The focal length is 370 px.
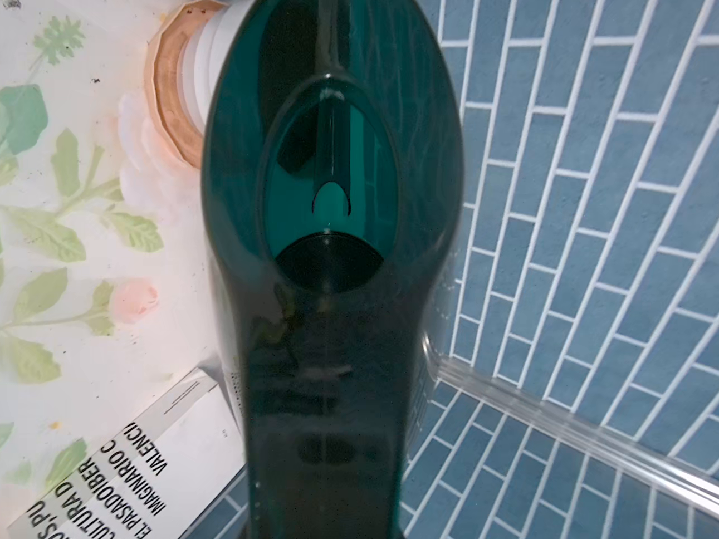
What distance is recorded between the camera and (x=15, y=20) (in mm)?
231

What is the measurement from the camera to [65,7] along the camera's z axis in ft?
0.828

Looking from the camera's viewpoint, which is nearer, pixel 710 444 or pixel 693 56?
pixel 693 56

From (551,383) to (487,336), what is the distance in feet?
0.383

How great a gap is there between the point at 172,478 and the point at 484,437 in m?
0.495

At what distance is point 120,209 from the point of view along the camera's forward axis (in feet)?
1.026

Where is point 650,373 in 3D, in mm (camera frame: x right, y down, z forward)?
(391, 136, 562)

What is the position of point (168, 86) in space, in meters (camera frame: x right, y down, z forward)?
(-0.170, -0.150, 0.323)

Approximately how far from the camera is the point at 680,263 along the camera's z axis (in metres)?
0.488

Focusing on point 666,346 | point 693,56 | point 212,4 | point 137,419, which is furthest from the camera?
point 666,346

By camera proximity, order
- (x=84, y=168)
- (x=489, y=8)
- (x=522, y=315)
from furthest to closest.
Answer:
(x=522, y=315), (x=489, y=8), (x=84, y=168)

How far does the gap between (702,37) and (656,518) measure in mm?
552

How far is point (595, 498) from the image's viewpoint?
1.892 feet

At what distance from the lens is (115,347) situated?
0.338m

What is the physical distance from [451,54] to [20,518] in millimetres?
671

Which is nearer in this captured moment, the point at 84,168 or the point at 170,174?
the point at 84,168

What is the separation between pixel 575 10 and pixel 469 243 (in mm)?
277

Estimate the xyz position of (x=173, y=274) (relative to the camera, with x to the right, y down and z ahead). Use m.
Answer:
(-0.198, 0.006, 0.375)

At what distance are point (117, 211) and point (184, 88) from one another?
0.379 feet

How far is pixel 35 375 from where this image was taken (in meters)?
0.283

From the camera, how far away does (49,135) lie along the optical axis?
25.8 cm

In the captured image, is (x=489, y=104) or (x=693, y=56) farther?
(x=489, y=104)

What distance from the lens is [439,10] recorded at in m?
0.507
